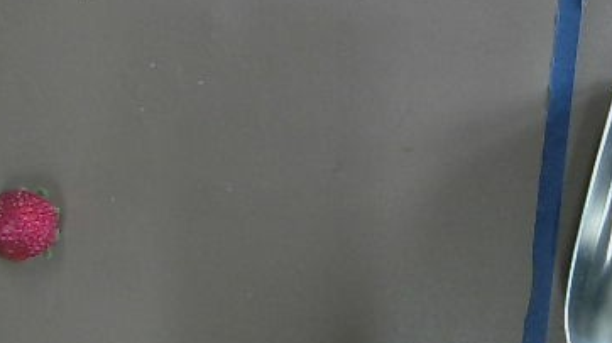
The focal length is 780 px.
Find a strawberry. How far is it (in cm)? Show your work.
Position in the image: (19, 222)
Opposite edges: (20, 190), (20, 261)
Size in the image = 261 - 190 = 71 px
True size ~ 3.1 cm
Depth = focal length * true size / size in the image = 780 * 3.1 / 71 = 34.1 cm
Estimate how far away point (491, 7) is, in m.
0.334
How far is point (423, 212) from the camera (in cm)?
34.0
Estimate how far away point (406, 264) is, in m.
0.342
